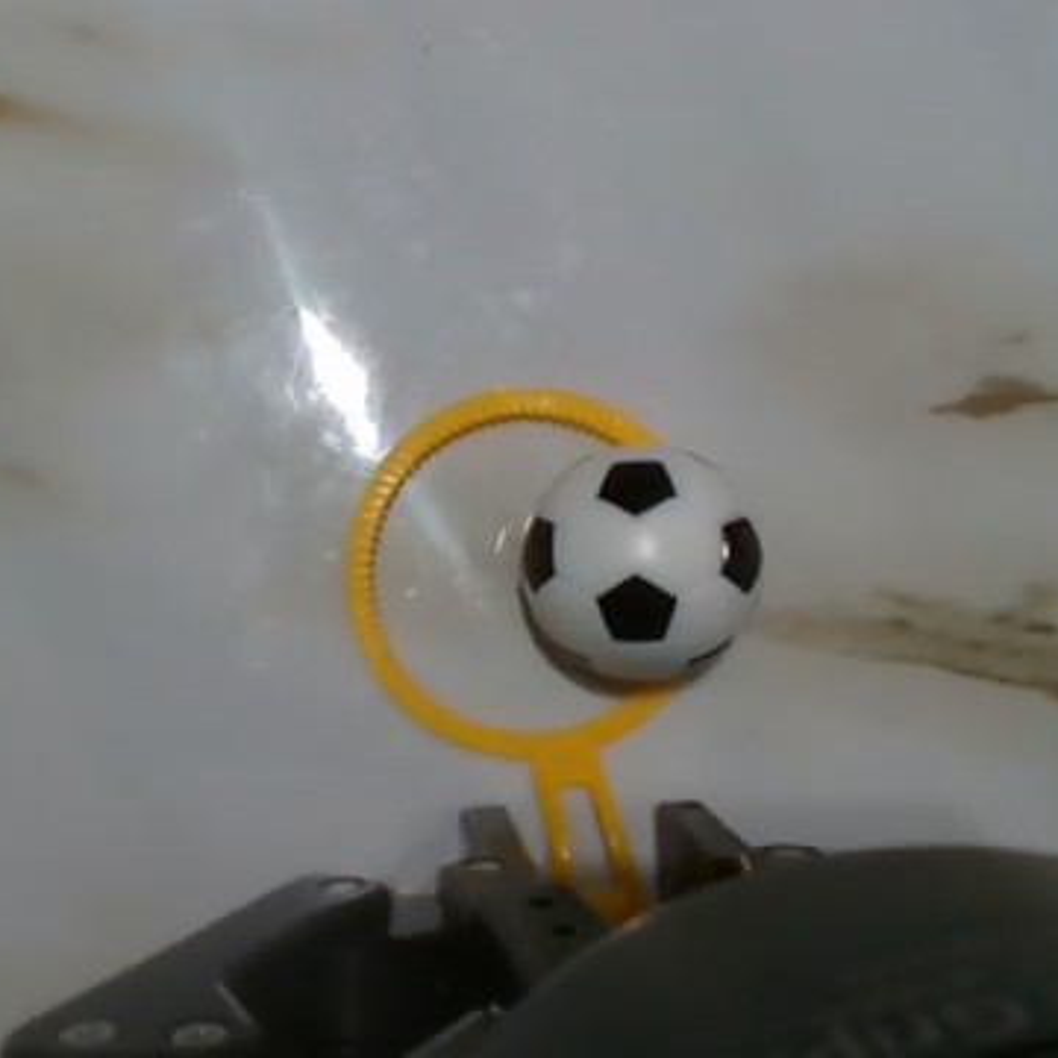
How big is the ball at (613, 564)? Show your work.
True size ~ 3.4 cm
Edge pixels: (521, 564), (759, 564)
Size in the image = 759 - 521 = 238 px
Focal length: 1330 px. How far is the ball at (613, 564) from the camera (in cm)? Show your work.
Depth = focal length * true size / size in the image = 1330 * 3.4 / 238 = 19.0 cm
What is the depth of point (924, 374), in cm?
21.8
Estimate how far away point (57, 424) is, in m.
0.22
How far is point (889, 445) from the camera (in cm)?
21.8
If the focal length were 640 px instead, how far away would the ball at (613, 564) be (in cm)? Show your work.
Depth = focal length * true size / size in the image = 640 * 3.4 / 238 = 9.1 cm
